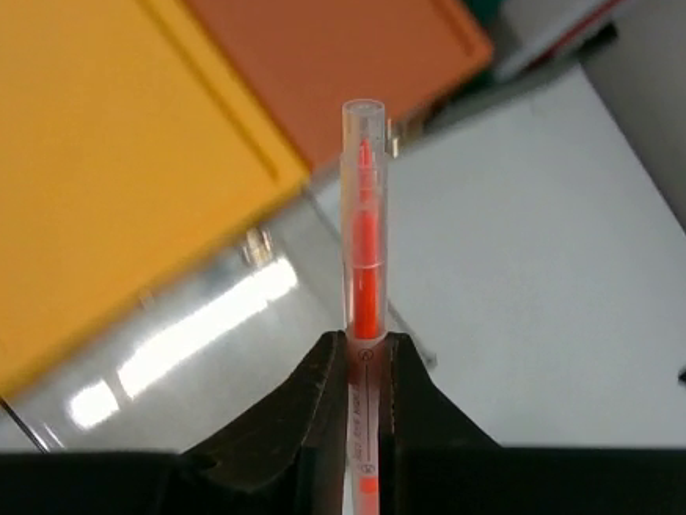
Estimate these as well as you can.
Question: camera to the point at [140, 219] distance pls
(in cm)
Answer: Roughly 25.7 centimetres

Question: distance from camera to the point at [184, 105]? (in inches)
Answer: Roughly 11.0 inches

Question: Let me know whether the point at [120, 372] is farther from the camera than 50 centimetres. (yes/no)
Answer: No

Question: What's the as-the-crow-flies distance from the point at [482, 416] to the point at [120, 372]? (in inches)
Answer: Roughly 10.8 inches

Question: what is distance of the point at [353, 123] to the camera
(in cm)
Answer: Roughly 12.6 centimetres

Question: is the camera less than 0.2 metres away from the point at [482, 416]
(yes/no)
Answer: No

